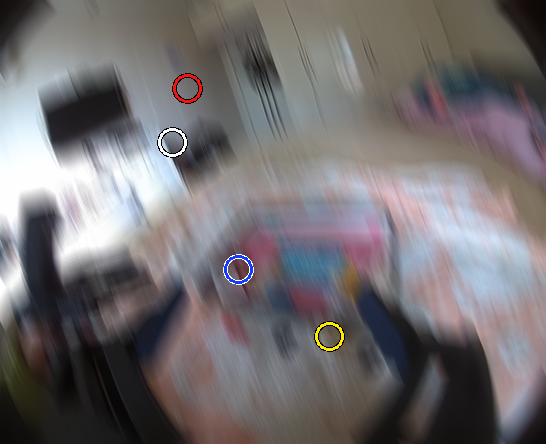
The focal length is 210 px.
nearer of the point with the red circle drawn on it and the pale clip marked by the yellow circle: pale clip marked by the yellow circle
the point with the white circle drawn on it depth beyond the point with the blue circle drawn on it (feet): 5.2
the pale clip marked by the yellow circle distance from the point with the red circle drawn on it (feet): 9.2
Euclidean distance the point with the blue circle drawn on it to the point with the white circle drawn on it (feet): 6.9
